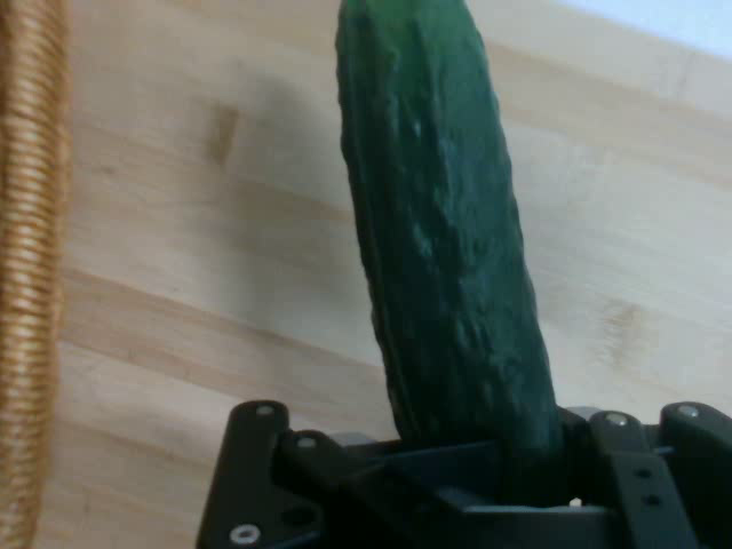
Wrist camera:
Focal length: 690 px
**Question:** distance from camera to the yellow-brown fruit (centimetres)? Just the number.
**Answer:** yellow-brown fruit not found

**Question:** Using depth, how far is the cucumber located at (452, 264) from the point at (620, 405) (centimetres)? Just the number.
**Answer:** 12.7

